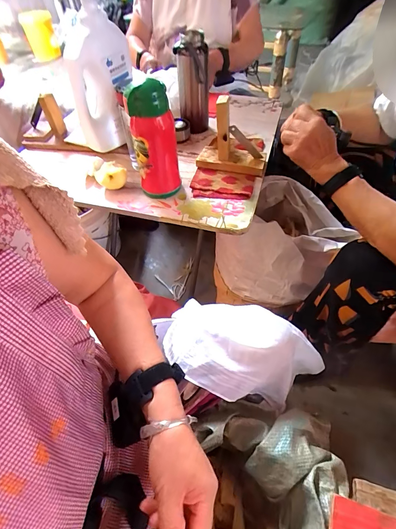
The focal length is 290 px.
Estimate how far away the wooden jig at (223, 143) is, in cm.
60.5
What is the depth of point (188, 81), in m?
0.651
